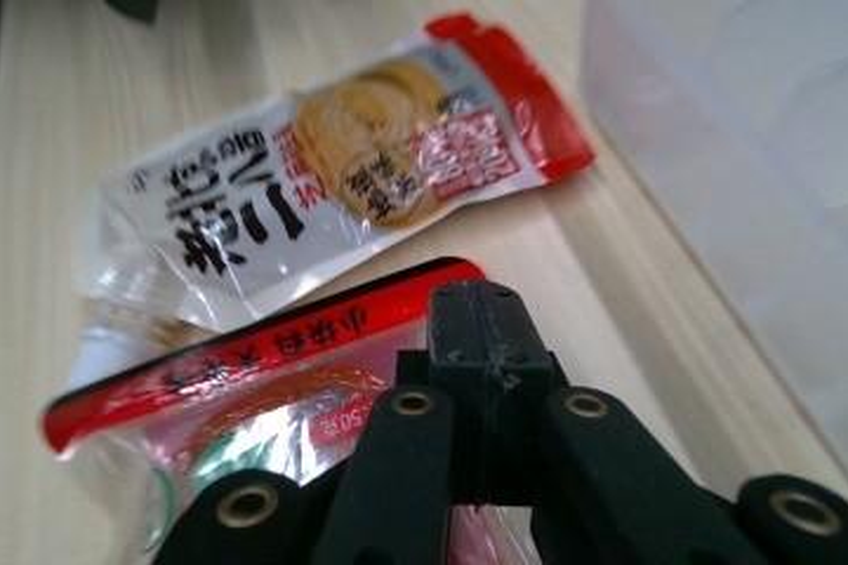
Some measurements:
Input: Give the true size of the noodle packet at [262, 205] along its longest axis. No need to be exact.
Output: About 16 cm, I think.
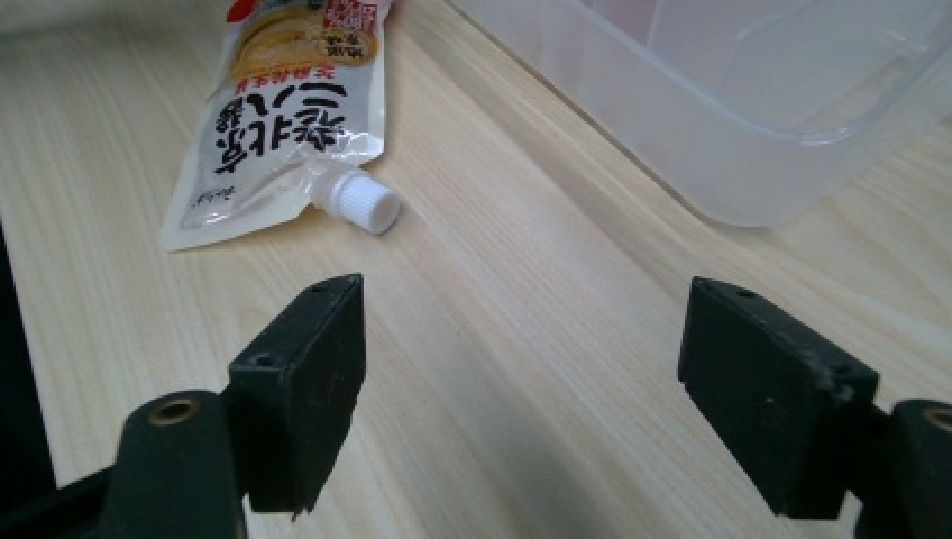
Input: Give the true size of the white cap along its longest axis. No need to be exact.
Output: About 3 cm, I think.
